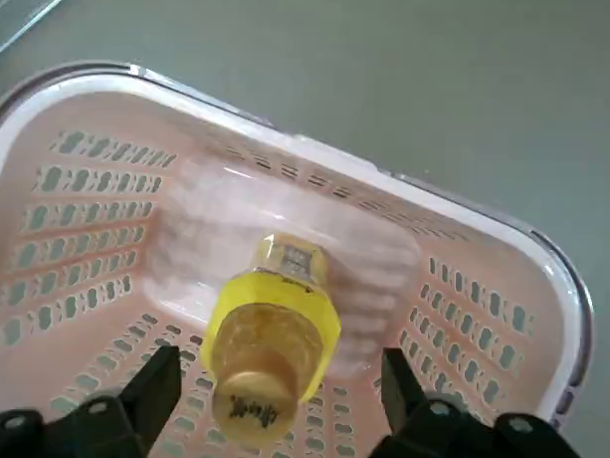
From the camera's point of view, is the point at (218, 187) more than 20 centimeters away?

yes

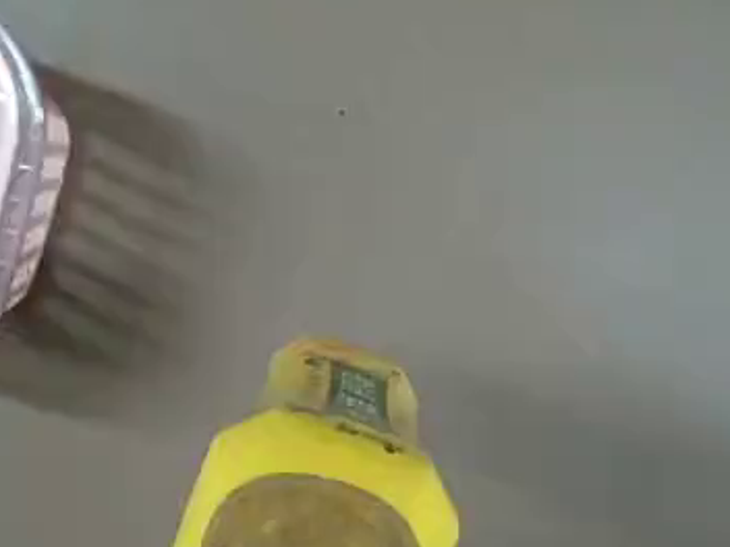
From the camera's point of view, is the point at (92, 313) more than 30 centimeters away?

yes

